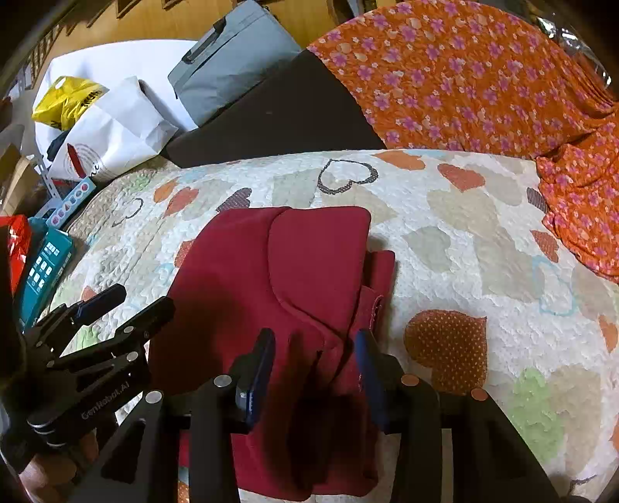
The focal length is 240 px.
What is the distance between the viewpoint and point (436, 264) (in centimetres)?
23.7

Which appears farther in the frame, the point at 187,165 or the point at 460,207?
the point at 187,165

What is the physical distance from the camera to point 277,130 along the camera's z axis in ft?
1.62

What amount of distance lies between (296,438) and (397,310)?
0.488 ft

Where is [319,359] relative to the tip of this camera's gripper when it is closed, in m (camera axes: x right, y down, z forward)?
(0.004, 0.016, 0.013)

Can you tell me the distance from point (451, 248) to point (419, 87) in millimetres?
366

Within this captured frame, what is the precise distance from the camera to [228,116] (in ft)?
1.62

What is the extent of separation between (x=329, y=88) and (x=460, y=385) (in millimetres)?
550

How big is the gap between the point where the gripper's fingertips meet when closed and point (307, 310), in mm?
35

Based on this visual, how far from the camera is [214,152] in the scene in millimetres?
568

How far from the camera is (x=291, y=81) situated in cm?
39.5

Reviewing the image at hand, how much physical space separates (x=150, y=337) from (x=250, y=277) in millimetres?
92

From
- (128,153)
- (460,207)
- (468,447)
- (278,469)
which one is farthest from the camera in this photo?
(128,153)

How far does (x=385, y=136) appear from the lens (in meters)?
0.45

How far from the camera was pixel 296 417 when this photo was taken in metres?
0.12

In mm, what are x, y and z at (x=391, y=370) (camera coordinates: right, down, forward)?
(31, 37, 83)

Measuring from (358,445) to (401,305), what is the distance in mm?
142

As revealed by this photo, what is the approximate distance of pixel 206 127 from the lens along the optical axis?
1.724 feet

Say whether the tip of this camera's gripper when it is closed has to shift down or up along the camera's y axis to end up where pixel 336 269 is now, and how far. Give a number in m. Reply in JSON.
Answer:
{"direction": "up", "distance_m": 0.040}

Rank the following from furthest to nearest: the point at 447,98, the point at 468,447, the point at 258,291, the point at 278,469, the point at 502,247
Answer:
the point at 447,98, the point at 502,247, the point at 258,291, the point at 278,469, the point at 468,447

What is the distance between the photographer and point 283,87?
41.0 cm

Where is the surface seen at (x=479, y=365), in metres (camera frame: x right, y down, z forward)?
(0.148, 0.080, 0.160)

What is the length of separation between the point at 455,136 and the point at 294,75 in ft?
1.24

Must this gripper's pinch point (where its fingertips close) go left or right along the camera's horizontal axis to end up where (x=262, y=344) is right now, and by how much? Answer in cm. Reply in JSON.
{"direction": "left", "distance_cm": 2.3}

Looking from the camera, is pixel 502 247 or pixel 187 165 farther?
pixel 187 165

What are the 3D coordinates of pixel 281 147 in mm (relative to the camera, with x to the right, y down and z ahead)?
(-72, -311, 521)

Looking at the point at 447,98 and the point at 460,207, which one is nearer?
the point at 460,207
